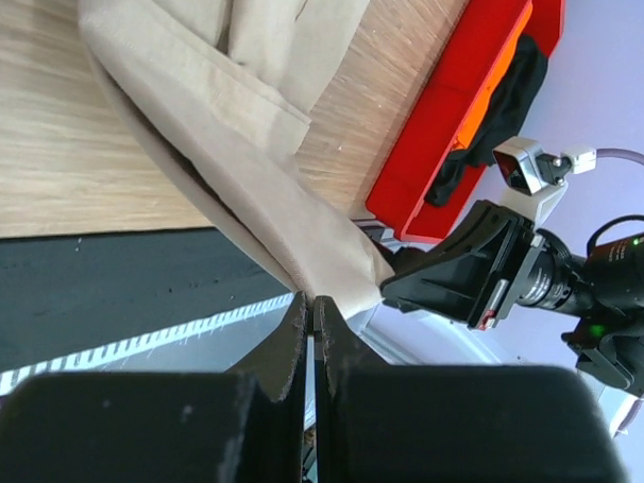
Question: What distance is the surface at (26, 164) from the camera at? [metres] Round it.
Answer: 0.23 m

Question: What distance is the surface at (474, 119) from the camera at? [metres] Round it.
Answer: 0.68 m

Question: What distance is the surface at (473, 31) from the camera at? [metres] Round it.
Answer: 0.55 m

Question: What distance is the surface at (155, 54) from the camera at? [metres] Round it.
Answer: 0.24 m

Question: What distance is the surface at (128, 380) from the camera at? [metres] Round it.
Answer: 0.03 m

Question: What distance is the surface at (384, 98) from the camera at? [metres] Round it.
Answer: 0.51 m

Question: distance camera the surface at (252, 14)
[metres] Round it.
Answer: 0.28 m

